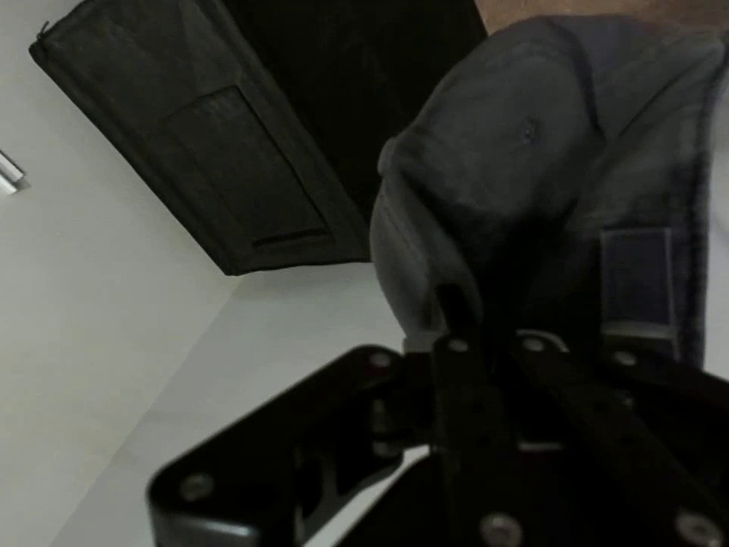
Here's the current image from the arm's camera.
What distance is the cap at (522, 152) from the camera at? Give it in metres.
0.167 m.
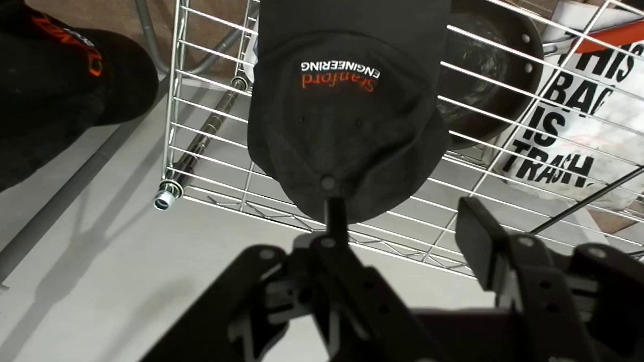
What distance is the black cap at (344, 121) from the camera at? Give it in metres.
0.355 m.
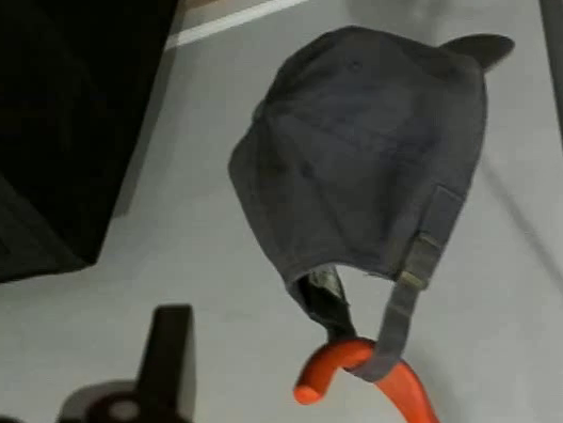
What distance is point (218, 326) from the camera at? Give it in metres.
1.042 m.
